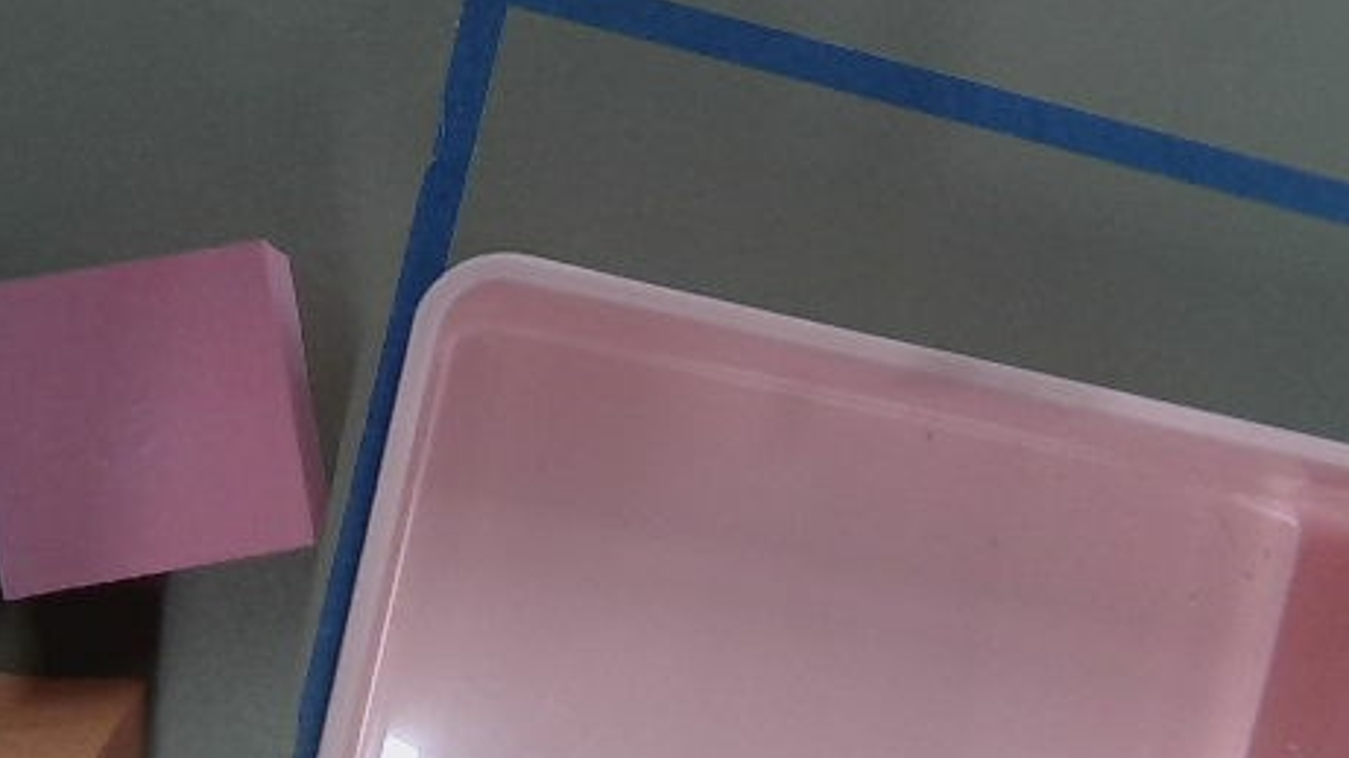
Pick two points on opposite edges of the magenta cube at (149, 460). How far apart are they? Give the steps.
True size ≈ 5.6 cm
Endpoints: (117, 266), (167, 569)
Apparent size = √((167 - 117)² + (569 - 266)²) = 307 px
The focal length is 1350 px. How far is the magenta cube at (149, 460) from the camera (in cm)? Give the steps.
Depth = focal length · true size / apparent size = 1350 · 5.6 / 307 = 24.6 cm
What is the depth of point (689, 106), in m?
0.315
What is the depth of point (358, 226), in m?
0.310
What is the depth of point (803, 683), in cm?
32.7
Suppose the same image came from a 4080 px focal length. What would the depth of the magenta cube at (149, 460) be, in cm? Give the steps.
Depth = focal length · true size / apparent size = 4080 · 5.6 / 307 = 74.4 cm
